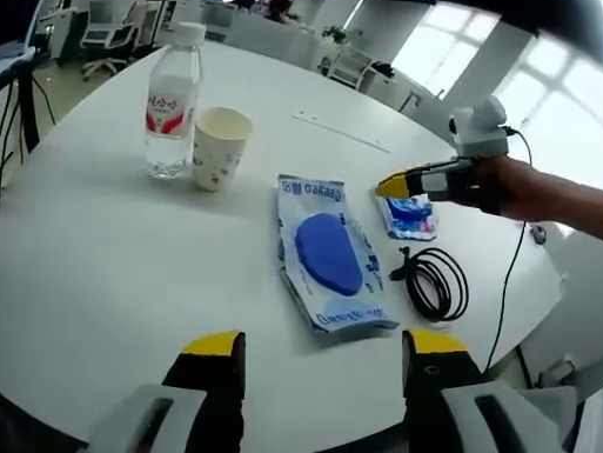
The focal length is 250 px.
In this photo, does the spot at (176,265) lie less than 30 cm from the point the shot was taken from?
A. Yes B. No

A

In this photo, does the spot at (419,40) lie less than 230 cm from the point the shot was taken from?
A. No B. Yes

A

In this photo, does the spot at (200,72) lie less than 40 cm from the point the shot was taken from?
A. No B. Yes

B

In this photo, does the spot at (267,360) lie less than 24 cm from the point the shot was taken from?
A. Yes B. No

A

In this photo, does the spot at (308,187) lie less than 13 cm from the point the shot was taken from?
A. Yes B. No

B

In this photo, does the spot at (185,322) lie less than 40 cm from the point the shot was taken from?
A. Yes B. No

A

